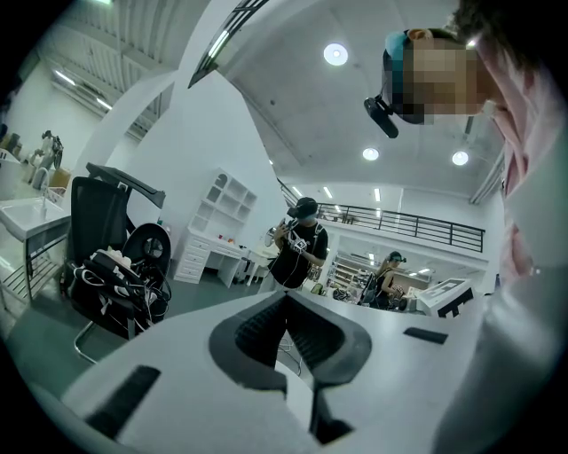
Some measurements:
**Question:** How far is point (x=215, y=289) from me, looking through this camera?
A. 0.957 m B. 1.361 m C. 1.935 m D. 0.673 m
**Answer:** C.

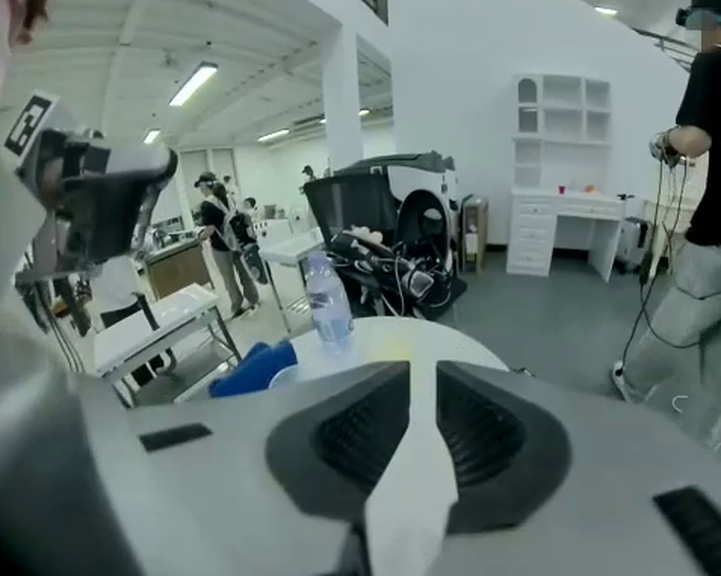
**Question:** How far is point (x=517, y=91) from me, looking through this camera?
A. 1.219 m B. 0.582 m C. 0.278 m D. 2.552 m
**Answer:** A.

